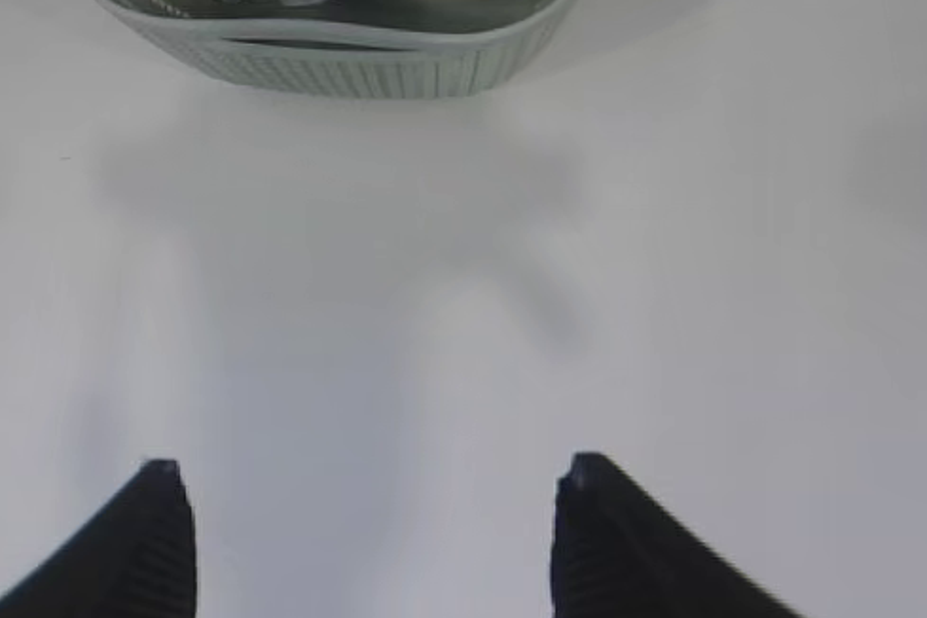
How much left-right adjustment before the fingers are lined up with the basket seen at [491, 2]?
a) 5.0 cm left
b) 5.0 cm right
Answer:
b
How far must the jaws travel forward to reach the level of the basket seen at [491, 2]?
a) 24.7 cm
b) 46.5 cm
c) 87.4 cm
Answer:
a
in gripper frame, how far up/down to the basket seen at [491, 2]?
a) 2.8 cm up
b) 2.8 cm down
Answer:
a
